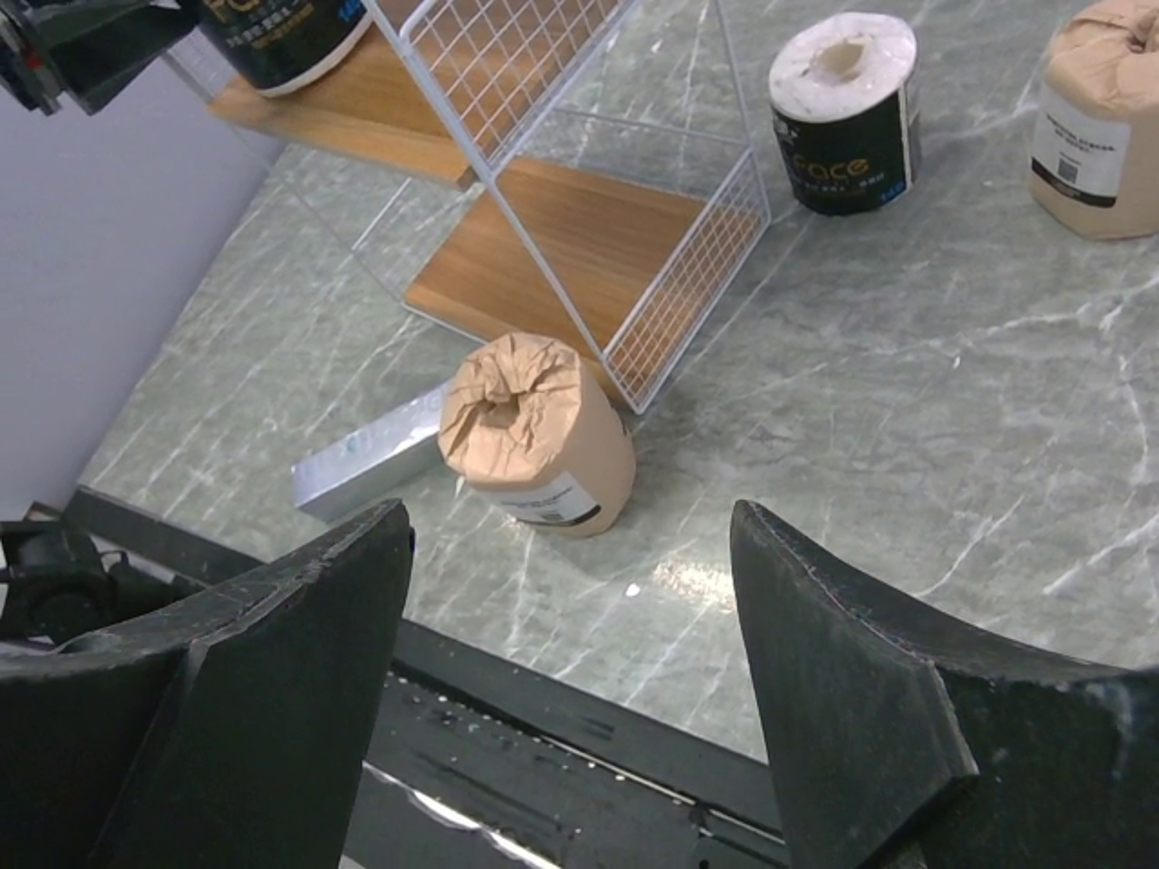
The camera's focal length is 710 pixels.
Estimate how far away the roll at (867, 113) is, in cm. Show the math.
Actual span ≈ 9.8 cm
Edges: (775, 115), (918, 112)
Span in the image = √((918 − 775)² + (115 − 112)²) = 143 px
Distance = focal length × actual span / span in the image = 710 × 9.8 / 143 = 48.7 cm
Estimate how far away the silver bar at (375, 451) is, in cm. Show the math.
Actual span ≈ 5.6 cm
Edges: (362, 427), (394, 486)
Span in the image = √((394 − 362)² + (486 − 427)²) = 67 px
Distance = focal length × actual span / span in the image = 710 × 5.6 / 67 = 59.3 cm
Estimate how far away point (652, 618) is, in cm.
47.2
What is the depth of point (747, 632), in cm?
13.2
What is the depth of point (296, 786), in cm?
9.3
